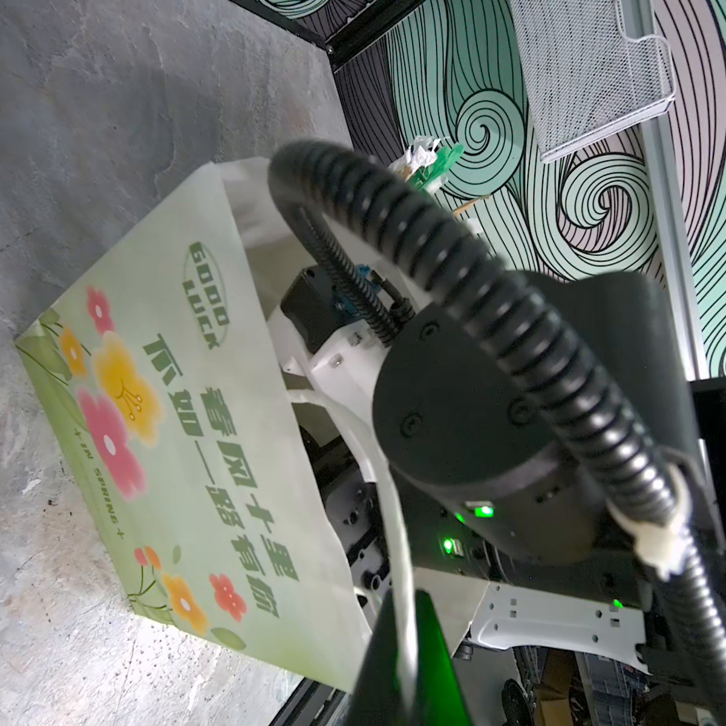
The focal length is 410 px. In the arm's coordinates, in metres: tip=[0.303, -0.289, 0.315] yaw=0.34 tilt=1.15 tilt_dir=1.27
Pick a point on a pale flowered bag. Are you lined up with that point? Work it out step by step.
Pale flowered bag: at (179, 440)
Going straight down, the gripper lands at: (14, 564)
Offset right in the image: about 0.007 m
Offset up in the image: about 0.054 m
Image right, in the arm's axes = (cos(yaw), sin(yaw)) = (cos(0.34), sin(0.34)) = (0.943, 0.333)
Image up, in the arm's axes = (-sin(yaw), cos(yaw)) = (-0.333, 0.943)
Move = offset right * image right + offset up * image up = 0.007 * (0.943, 0.333) + 0.054 * (-0.333, 0.943) = (-0.011, 0.053) m
Goal = tip + move = (0.303, -0.289) + (-0.011, 0.053) = (0.292, -0.236) m
Distance to move = sqrt((-0.011)^2 + 0.053^2) = 0.054 m
Lined up (within 0.02 m)? 0.054 >= 0.02, so no
